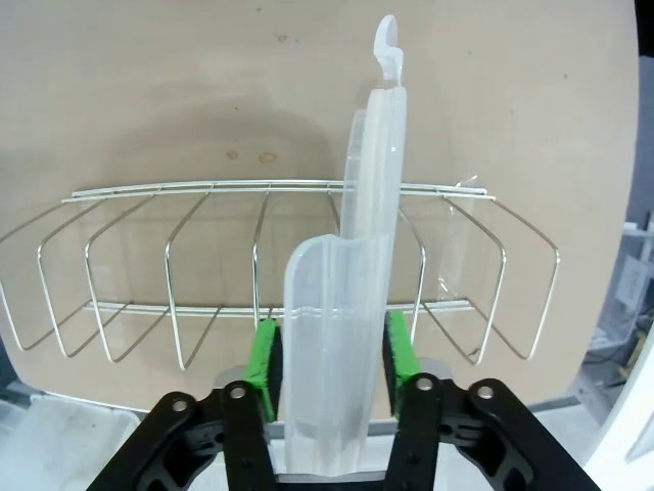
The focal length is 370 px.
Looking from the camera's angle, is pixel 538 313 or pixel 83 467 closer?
pixel 538 313

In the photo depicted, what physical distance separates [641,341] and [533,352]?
5.776 ft

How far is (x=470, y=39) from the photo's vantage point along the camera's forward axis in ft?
0.68

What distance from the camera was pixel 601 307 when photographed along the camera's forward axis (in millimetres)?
292

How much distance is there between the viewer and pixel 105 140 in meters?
0.22

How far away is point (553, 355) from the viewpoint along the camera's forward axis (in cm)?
30.5

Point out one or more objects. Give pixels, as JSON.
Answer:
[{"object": "clear lid", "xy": [357, 308]}, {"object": "wire rack", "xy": [132, 267]}]

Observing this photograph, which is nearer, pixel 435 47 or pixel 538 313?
pixel 435 47

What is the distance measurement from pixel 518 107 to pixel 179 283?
0.905 ft

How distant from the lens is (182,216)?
0.789 feet

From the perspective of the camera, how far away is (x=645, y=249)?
3.954ft

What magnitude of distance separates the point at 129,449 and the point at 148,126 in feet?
0.68

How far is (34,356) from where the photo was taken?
274 millimetres

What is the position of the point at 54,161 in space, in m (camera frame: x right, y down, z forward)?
(-0.203, -0.068, 0.218)

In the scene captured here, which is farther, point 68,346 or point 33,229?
point 68,346

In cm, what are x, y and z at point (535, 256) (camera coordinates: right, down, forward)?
(16.8, 0.2, 26.7)

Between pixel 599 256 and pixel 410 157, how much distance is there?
20.4 centimetres

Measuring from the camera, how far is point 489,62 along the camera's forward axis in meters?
0.21
